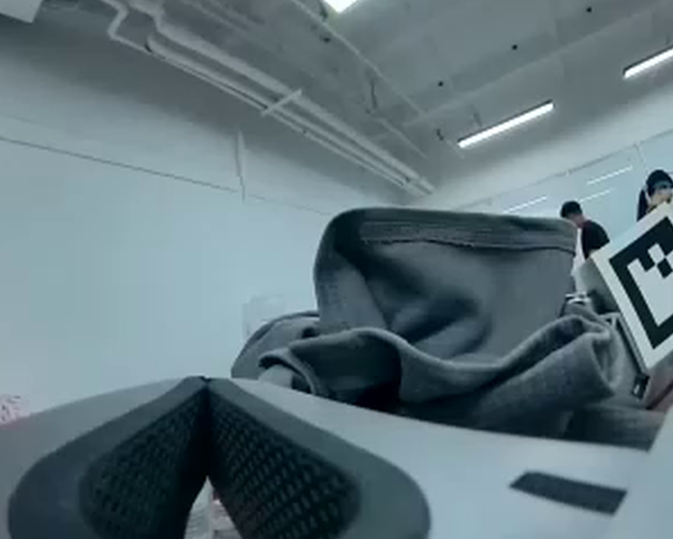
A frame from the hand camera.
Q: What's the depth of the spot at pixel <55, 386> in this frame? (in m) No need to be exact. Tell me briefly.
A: Close to 1.2 m.
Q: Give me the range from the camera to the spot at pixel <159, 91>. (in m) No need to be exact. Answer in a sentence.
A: It's 2.1 m away.
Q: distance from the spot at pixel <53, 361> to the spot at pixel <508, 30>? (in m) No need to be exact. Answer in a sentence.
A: The distance is about 5.4 m.
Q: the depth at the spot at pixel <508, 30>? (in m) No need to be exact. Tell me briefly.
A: Close to 3.7 m.
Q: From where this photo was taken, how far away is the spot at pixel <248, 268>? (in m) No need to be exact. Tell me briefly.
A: Depth: 2.5 m.
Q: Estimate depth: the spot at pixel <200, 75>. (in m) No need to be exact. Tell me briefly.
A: Approximately 2.0 m.
